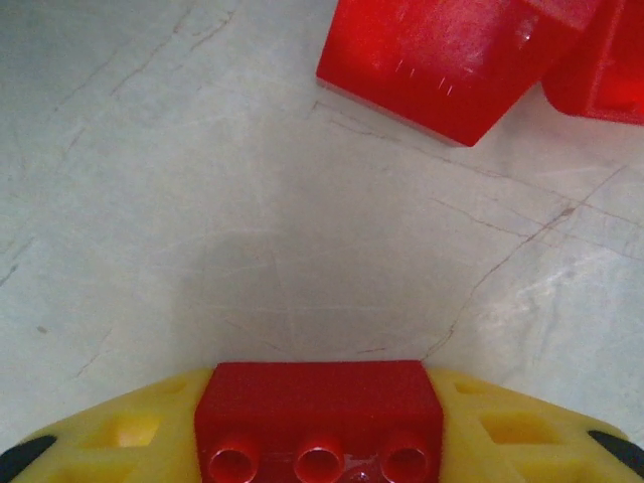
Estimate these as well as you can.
Looking at this photo, what's the depth of the red brick @ <320, 403>?
Options: 19cm | 12cm | 8cm
Answer:
8cm
Measure the red brick @ <320, 403> to the surface at <163, 34>, straight line.
Options: 14cm | 4cm | 8cm
Answer:
8cm
So how far away from us is the surface at <536, 277> in this picture?
Options: 9cm | 13cm
Answer:
9cm
In three-dimensional space, how far apart are the surface at <284, 349> and the surface at <528, 379>?
Options: 2cm | 11cm | 3cm | 6cm
Answer:
6cm
How far is the surface at <477, 280> away from the surface at <519, 423>? No need to be exact.
Answer:
3cm
